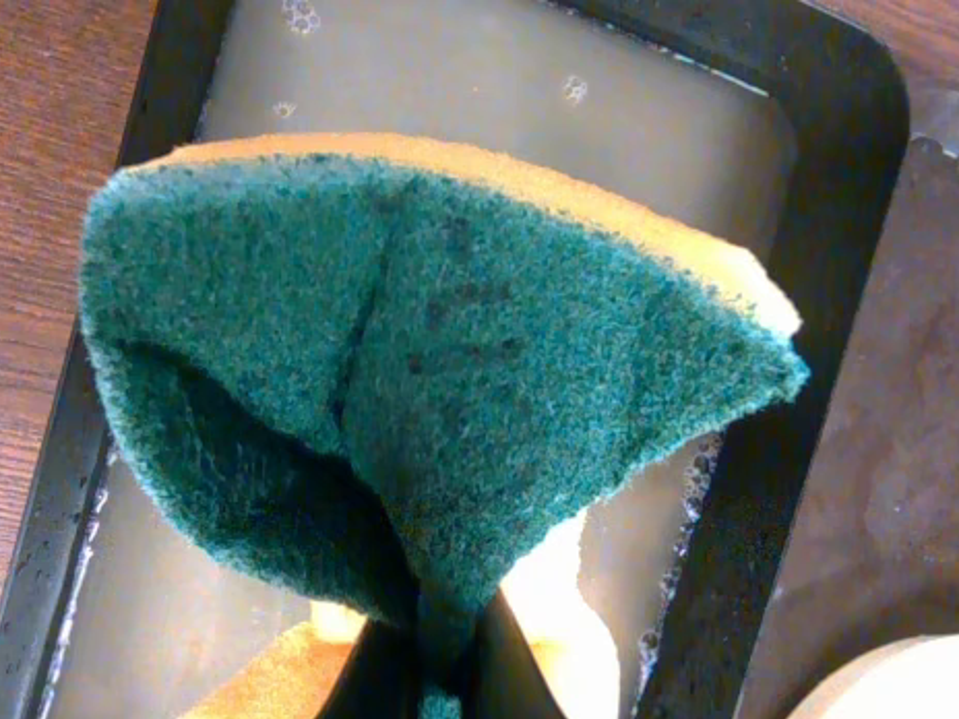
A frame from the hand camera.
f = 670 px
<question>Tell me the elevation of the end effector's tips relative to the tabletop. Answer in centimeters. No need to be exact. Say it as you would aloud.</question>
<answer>Ten centimetres.</answer>
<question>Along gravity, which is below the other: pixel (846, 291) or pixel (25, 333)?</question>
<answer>Pixel (25, 333).</answer>
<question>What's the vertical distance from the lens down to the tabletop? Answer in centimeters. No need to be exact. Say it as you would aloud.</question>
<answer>Twenty centimetres.</answer>
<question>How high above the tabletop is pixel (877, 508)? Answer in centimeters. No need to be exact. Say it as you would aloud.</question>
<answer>Zero centimetres.</answer>
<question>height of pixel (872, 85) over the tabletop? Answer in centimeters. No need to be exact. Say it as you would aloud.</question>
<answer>Four centimetres.</answer>
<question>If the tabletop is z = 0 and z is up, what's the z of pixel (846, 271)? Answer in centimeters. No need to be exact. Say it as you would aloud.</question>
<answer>Three centimetres.</answer>
